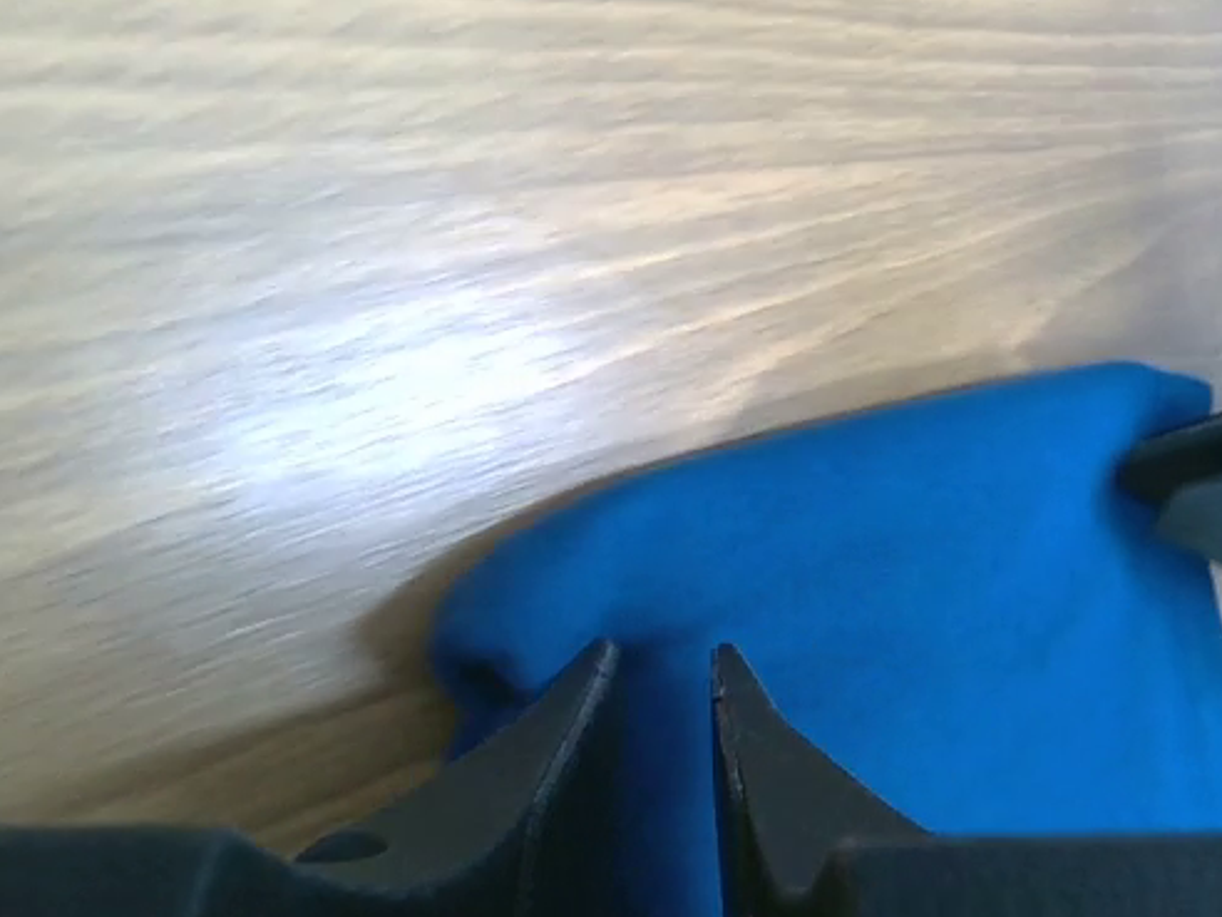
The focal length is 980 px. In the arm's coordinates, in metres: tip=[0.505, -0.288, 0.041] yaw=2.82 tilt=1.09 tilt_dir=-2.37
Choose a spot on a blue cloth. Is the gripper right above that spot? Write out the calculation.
Blue cloth: pixel (945, 592)
Where the gripper would land: (643, 662)
Offset right in the image ≈ 0.077 m
Offset up in the image ≈ 0.010 m
Image right, in the arm's axes = (cos(yaw), sin(yaw)) = (cos(2.82), sin(2.82)) = (-0.949, 0.316)
Image up, in the arm's axes = (-sin(yaw), cos(yaw)) = (-0.316, -0.949)
Move = offset right · image right + offset up · image up = 0.077 · (-0.949, 0.316) + 0.010 · (-0.316, -0.949) = (-0.076, 0.015) m
New position = tip + move = (0.505, -0.288) + (-0.076, 0.015) = (0.429, -0.273) m
Length of the move = √((-0.076)² + 0.015²) = 0.077 m
Lined up (within 0.02 m)? 0.077 ≥ 0.02, so no
